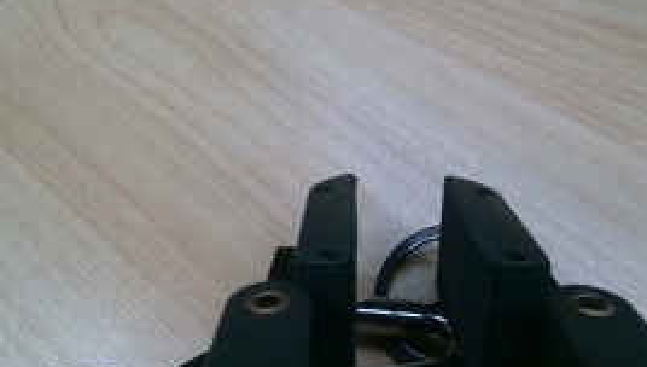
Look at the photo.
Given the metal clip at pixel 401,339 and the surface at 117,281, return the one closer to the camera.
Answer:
The metal clip at pixel 401,339.
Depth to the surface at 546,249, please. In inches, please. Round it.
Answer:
4 inches.
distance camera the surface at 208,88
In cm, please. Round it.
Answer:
14 centimetres.
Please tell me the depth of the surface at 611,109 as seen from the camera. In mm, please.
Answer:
123 millimetres.
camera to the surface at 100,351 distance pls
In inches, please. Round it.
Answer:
4 inches.
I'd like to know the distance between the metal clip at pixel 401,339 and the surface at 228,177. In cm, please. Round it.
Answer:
6 centimetres.
